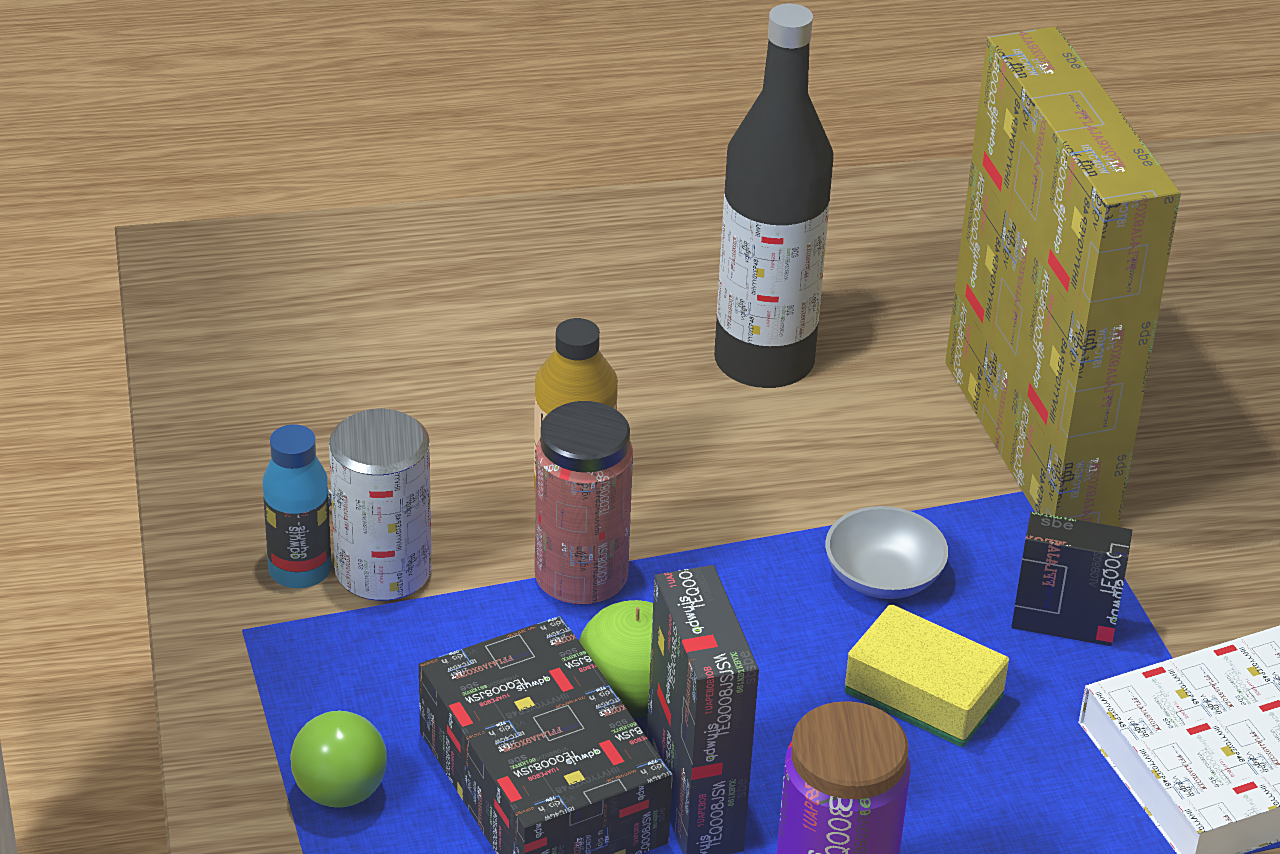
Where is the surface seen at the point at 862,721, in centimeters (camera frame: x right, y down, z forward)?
(13.0, 17.2, 174.1)

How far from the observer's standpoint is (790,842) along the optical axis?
5.765ft

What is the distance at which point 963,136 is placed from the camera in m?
3.750

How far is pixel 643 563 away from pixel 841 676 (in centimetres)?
16.9

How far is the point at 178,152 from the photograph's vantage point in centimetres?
366.8

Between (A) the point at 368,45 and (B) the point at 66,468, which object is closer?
(B) the point at 66,468

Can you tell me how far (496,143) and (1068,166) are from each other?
1.826 metres

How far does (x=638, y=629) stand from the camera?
1904 mm

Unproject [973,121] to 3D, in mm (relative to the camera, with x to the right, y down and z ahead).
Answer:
(424, -388, 3777)

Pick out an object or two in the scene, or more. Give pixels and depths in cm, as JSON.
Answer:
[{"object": "box", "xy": [702, 708], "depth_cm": 176.1}, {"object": "bottle", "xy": [296, 509], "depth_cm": 197.9}]

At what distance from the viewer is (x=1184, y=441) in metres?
2.175

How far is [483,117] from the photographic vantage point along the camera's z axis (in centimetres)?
374.7

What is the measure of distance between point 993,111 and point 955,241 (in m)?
0.304

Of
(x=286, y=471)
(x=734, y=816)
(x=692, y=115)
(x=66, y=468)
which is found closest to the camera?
(x=734, y=816)

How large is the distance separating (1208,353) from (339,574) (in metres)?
0.695

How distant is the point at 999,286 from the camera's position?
210.0 cm

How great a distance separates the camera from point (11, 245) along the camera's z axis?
3.514m

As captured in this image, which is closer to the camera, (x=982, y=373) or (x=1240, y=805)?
(x=1240, y=805)
